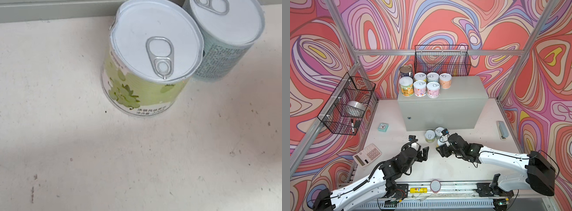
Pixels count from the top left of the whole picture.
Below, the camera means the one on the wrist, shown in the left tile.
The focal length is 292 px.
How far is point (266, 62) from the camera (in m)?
0.332
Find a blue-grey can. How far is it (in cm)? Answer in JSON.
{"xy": [225, 26], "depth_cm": 25.3}
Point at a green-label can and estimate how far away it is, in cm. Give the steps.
Location: (150, 67)
Endpoints: (107, 49), (198, 67)
Apparent span = sqrt((198 - 107)**2 + (67 - 49)**2) = 93 px
True span ~ 6.8 cm
Distance = focal length * true span / apparent span = 292 * 6.8 / 93 = 21.4 cm
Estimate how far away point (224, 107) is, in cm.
28.6
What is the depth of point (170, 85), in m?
0.212
